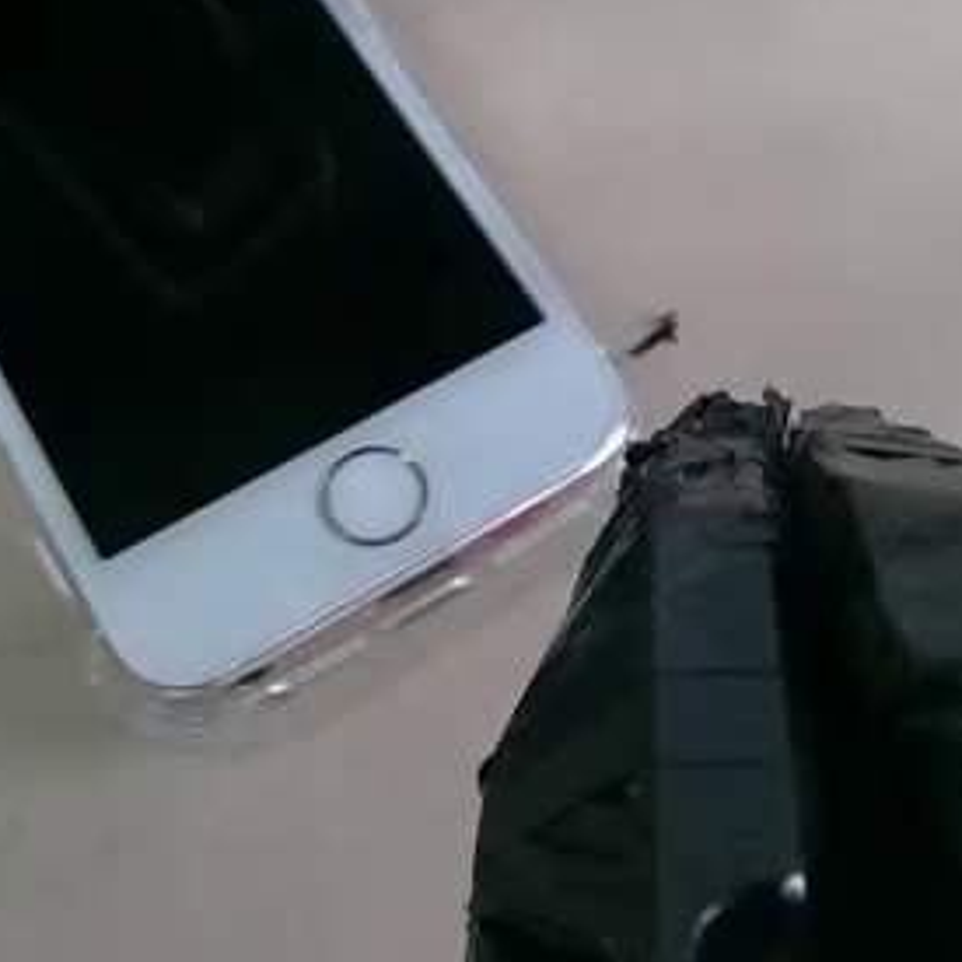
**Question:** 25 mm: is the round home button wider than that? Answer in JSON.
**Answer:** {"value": false}

